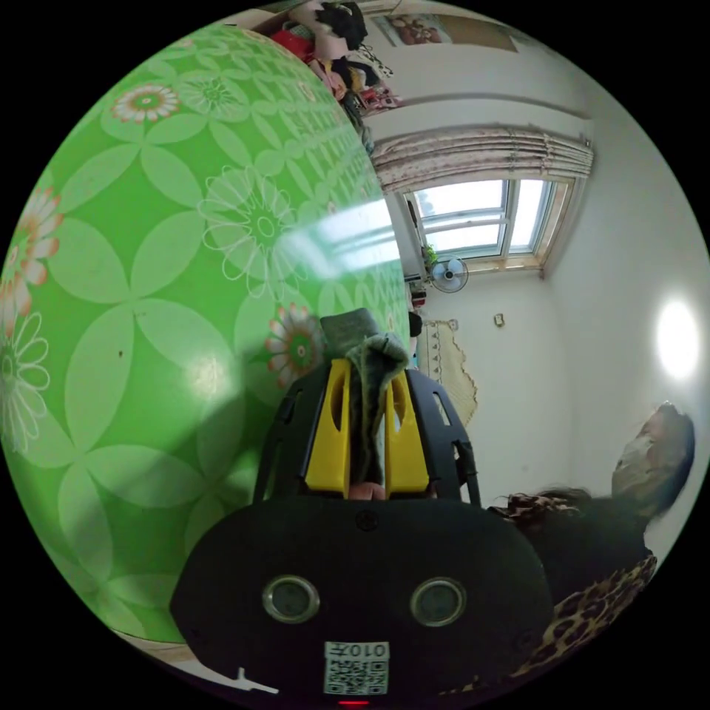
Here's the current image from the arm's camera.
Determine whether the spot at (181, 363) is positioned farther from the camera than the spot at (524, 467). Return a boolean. false
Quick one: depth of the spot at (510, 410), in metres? 2.45
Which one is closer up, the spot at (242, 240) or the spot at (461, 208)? spot at (242, 240)
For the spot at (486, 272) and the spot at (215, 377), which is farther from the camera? spot at (486, 272)
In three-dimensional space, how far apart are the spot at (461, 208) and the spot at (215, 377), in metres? 3.31
